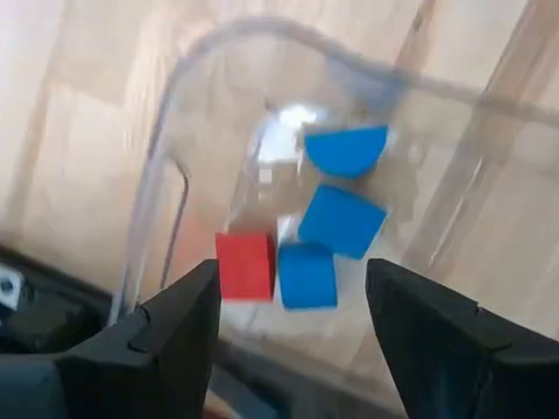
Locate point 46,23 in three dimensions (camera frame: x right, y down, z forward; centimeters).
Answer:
(-13.9, -11.1, 21.5)

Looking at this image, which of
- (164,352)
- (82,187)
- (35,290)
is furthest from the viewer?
(82,187)

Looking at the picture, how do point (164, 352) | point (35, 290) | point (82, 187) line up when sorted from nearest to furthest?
1. point (164, 352)
2. point (35, 290)
3. point (82, 187)

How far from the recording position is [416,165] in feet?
0.695

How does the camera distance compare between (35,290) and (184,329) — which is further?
(35,290)

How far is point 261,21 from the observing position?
205mm

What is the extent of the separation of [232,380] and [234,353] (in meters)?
0.018

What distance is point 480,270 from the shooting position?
219mm

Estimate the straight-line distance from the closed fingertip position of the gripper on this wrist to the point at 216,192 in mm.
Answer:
126

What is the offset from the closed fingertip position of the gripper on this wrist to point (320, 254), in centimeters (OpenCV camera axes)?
(1.9, 0.4, 9.4)

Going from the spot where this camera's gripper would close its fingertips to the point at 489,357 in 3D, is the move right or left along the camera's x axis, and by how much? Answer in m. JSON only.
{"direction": "right", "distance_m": 0.029}

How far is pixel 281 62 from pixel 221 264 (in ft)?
0.379

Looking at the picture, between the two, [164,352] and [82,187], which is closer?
[164,352]

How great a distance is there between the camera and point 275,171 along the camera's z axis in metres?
0.219

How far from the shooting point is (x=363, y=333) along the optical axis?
9.12 inches

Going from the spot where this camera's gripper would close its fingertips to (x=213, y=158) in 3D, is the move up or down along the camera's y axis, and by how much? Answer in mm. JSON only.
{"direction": "up", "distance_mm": 50}

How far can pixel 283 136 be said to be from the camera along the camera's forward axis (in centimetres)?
21.5

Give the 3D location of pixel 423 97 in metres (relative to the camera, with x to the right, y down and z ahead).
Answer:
(0.076, -0.060, 0.206)

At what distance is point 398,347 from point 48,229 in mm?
237

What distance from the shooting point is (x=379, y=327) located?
9.6 cm

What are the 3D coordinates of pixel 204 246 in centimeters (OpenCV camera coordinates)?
(-4.7, 2.3, 23.1)

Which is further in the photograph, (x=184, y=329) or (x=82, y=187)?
(x=82, y=187)

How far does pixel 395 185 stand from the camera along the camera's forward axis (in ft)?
0.704

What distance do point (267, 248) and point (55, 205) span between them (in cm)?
14.6

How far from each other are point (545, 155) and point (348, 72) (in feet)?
0.366

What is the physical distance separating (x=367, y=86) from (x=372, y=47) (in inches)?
0.79

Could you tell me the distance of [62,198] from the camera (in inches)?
9.22
